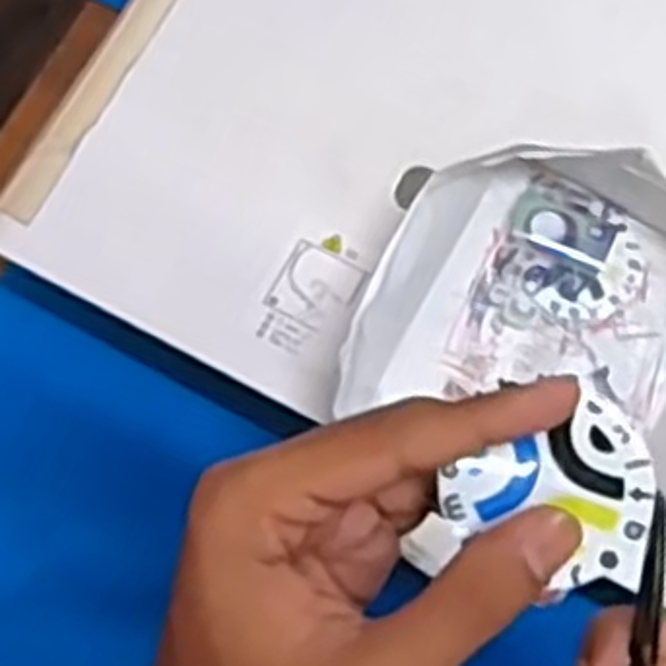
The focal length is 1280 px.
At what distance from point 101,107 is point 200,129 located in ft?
0.168

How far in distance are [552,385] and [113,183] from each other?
14.31 inches

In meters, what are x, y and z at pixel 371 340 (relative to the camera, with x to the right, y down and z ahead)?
(0.017, 0.003, 0.562)

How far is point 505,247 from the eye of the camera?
0.591m

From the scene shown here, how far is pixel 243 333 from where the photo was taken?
24.08 inches

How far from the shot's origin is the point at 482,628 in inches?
12.71

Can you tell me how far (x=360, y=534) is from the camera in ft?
1.200

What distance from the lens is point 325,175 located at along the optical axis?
627mm

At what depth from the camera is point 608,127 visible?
2.044ft

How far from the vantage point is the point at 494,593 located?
325 millimetres

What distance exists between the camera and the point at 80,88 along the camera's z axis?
2.142ft

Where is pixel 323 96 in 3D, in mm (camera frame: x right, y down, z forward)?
(-5, -120, 640)

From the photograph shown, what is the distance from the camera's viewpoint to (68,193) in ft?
2.108

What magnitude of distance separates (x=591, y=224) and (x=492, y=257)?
49mm

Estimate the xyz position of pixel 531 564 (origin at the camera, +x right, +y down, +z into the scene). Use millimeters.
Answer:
(50, 58, 328)
